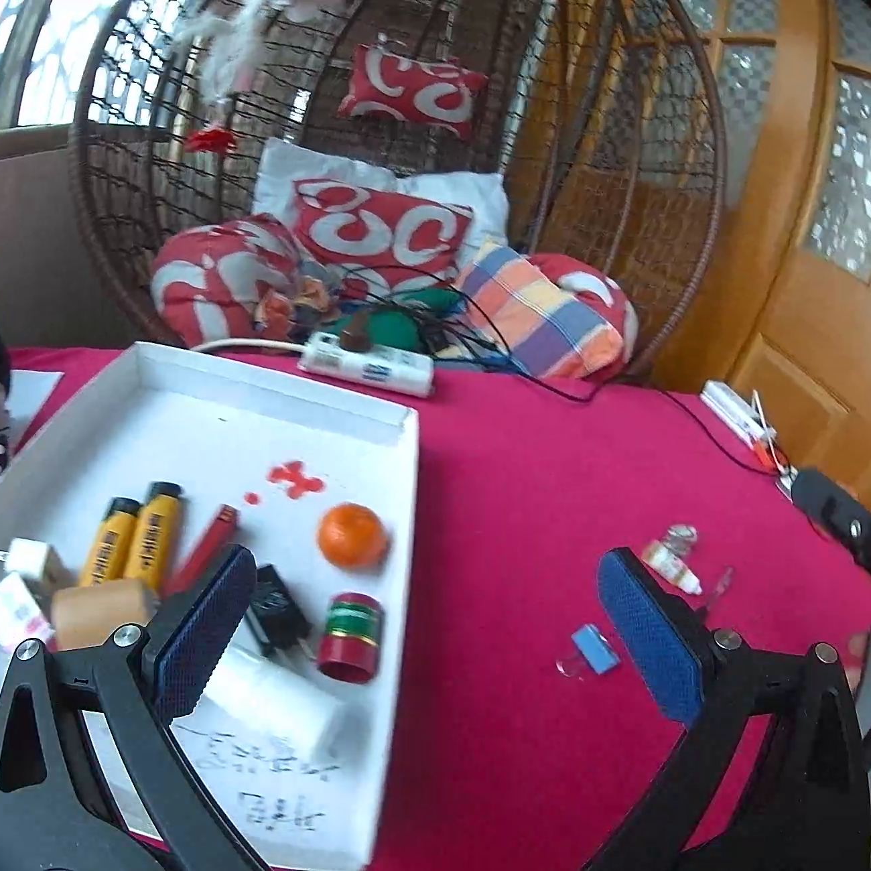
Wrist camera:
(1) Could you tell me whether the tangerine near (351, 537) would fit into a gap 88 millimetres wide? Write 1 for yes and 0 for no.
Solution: 1
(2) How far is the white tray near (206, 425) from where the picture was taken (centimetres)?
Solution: 29.2
